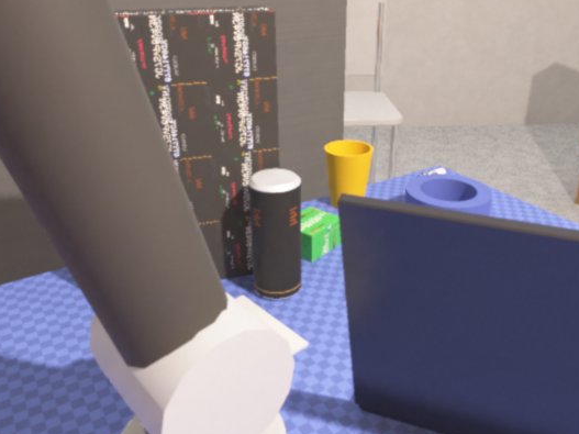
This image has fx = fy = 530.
Seen from the camera, the box at [318, 233] lies at a depth of 25 in.
The z-distance from the camera to the cup at [347, 168] is 29 in.
A straight line from the box at [318, 233] to the can at [276, 233] would be 4 in long.
The segment joining the cup at [347, 168] and the point at [238, 204] has a length of 8 in.
The distance from the camera to the point at [242, 146] is 22 in.
